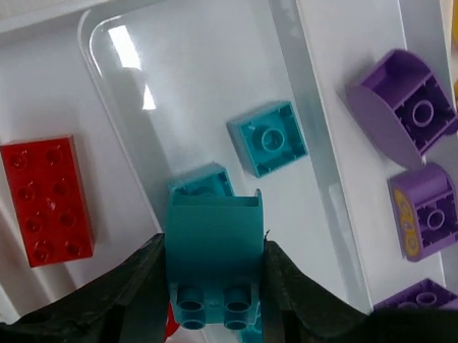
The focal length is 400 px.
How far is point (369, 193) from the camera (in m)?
0.26
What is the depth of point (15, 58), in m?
0.19
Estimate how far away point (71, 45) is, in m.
0.20
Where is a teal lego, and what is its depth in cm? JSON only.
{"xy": [214, 233], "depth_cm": 13.0}
